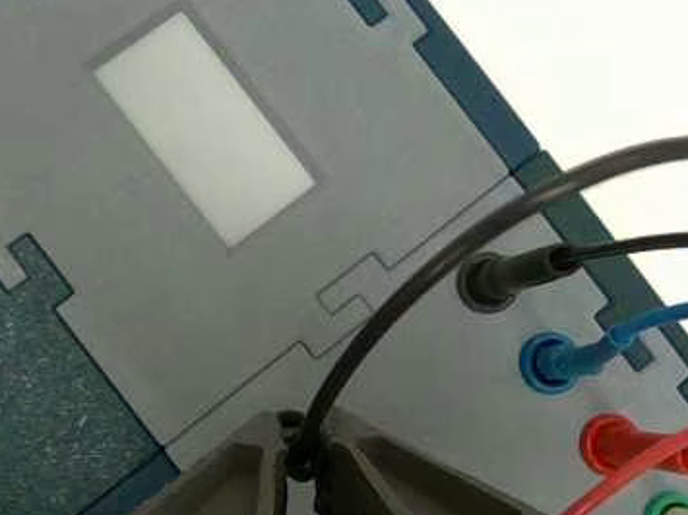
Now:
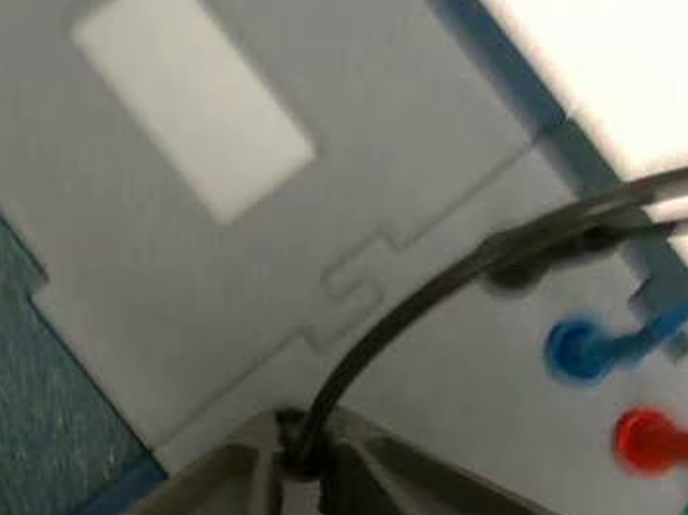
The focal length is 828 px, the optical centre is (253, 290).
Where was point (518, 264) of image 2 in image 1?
[493, 278]
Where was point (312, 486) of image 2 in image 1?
[309, 486]
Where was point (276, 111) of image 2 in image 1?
[278, 144]
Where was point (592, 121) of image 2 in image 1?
[562, 154]
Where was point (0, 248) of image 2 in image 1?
[31, 264]
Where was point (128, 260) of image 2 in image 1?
[145, 276]
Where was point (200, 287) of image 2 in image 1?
[209, 301]
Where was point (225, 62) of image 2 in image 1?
[233, 100]
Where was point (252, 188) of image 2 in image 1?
[257, 213]
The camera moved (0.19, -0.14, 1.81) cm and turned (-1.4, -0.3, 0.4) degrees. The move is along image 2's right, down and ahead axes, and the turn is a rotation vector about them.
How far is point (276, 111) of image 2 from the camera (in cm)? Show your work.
In image 1: (278, 144)
Lens distortion: small
With the camera's turn undone = (278, 144) rotated by (1.4, 0.3, -0.4) degrees = (281, 123)
Shift in y = 123 − 111 = 12 px
Pixels from centre = 123 − 290 = -167 px
Depth = (focal length × move down − pixels from centre × move ahead) ÷ shift = (828 × (-0.14) − (-167) × 1.81) ÷ 12 = (-115.92 − (-302.27)) ÷ 12 = 186.35 ÷ 12 = 15.5 cm
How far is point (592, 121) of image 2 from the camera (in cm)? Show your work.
In image 1: (562, 154)
Lens distortion: small
With the camera's turn undone = (562, 154) rotated by (1.4, 0.3, -0.4) degrees = (567, 131)
Shift in x = 567 − 592 = -25 px
Pixels from centre = 567 − 253 = 314 px
Depth = (focal length × move right − pixels from centre × move ahead) ÷ shift = (828 × 0.19 − 314 × 1.81) ÷ (-25) = (157.32 − 568.34) ÷ (-25) = -411.02 ÷ (-25) = 16.4 cm
